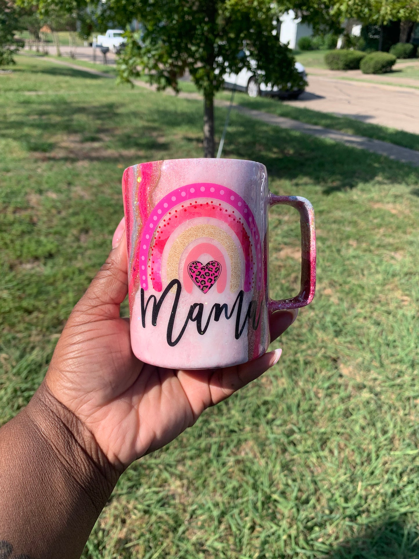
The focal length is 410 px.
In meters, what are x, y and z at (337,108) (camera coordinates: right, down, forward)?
(3.98, -5.33, 12.90)

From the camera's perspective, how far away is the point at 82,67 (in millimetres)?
21469

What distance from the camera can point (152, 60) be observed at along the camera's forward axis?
180 inches

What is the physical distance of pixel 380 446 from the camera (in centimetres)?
226

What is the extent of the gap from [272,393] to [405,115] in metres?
11.6

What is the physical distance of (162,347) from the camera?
4.28 ft

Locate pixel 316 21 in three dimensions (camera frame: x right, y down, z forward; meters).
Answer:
(1.21, -2.91, 4.69)

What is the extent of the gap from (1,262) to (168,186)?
267 centimetres

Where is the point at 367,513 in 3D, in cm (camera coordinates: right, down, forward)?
(75, 111, 196)

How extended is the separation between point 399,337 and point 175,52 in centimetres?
377

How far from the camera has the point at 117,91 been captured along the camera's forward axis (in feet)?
40.3

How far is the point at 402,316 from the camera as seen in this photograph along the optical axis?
3197mm

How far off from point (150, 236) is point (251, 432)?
1.52 meters

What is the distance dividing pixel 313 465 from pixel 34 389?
5.37 feet

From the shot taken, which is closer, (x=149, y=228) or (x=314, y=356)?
(x=149, y=228)

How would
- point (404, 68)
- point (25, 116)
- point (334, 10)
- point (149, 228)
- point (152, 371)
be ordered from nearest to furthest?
point (149, 228)
point (152, 371)
point (334, 10)
point (25, 116)
point (404, 68)

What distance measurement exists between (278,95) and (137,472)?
13656mm

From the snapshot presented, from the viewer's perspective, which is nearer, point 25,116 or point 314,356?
point 314,356

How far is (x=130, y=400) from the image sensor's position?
1.61 m

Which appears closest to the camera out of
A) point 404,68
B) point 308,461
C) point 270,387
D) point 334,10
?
point 308,461

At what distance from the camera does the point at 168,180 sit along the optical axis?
1231 millimetres

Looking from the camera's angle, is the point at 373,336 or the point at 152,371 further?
the point at 373,336

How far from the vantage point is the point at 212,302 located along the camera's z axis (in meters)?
1.25
